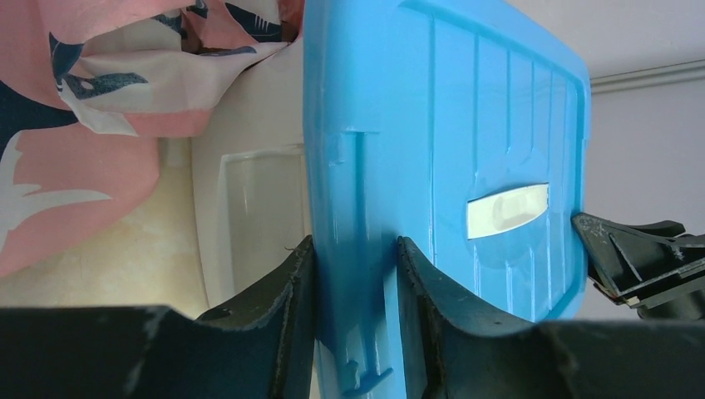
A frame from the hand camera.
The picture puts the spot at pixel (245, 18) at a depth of 218 millimeters.
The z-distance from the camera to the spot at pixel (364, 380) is 126 millimeters.
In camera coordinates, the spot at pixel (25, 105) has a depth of 161 millimeters.
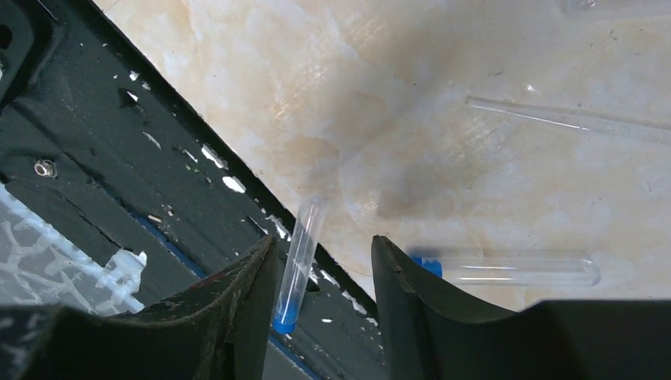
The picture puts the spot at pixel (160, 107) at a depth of 155 millimeters.
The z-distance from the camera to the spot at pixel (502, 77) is 125 millimeters.
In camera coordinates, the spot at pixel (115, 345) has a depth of 41 millimeters.
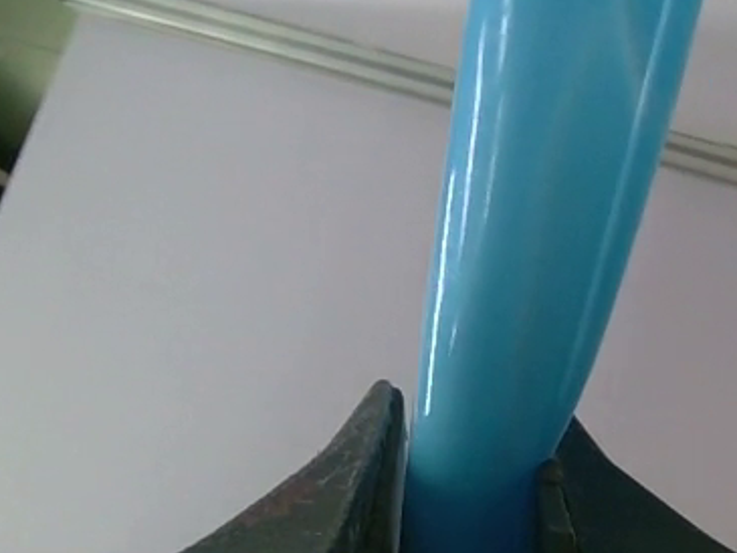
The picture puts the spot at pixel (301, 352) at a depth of 873 millimeters.
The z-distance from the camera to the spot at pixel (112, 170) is 933 millimeters.
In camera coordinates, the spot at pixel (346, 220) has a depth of 897 millimeters.
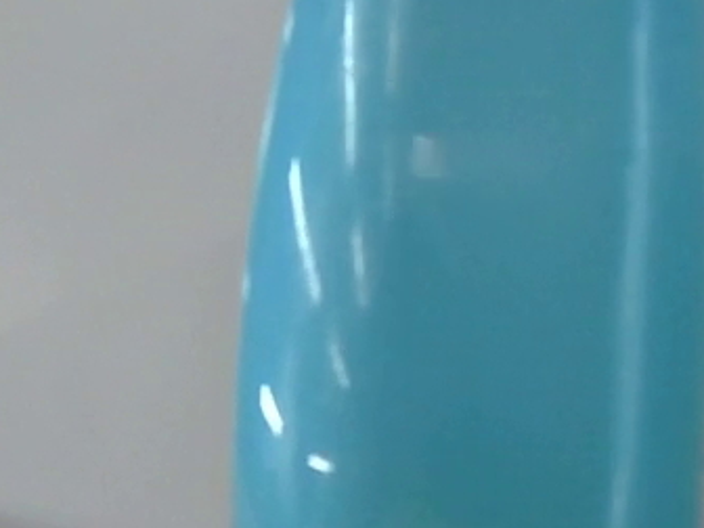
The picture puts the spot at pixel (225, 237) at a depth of 667 millimeters.
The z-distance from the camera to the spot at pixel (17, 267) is 717 millimeters.
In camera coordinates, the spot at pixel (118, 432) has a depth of 718 millimeters.
